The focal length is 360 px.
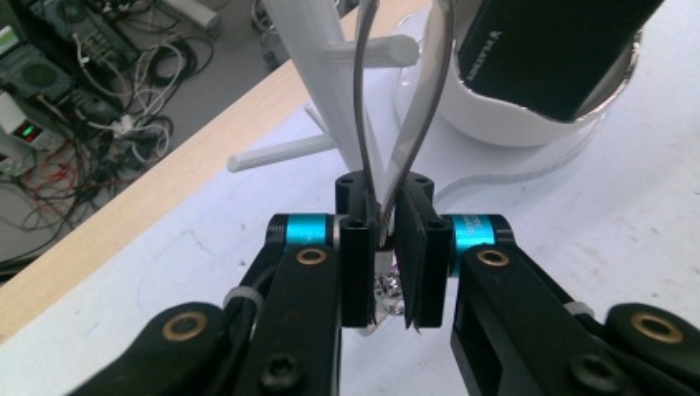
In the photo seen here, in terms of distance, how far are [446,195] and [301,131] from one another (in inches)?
5.81

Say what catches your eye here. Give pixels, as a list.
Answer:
- peg [372,53]

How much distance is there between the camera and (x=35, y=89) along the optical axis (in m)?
1.121

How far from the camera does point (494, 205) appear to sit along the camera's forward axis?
0.908ft

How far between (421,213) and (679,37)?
357 mm

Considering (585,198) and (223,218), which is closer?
(585,198)

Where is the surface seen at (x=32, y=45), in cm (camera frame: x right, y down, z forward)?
(-93.1, -44.8, 104.3)

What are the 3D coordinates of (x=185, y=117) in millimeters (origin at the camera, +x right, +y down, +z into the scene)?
(-579, -283, 1256)

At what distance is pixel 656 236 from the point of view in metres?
0.246

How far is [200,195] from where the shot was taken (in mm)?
337

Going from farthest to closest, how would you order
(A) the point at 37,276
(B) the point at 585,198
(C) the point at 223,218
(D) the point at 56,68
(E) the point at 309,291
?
(D) the point at 56,68, (A) the point at 37,276, (C) the point at 223,218, (B) the point at 585,198, (E) the point at 309,291

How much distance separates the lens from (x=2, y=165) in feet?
4.144

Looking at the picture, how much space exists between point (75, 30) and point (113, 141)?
39.0cm

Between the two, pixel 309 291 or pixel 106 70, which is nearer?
pixel 309 291

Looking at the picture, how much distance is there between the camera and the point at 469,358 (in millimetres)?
75

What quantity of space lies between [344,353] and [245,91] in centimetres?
114.0

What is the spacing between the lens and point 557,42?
21.4 cm

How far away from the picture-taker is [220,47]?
134.0 cm
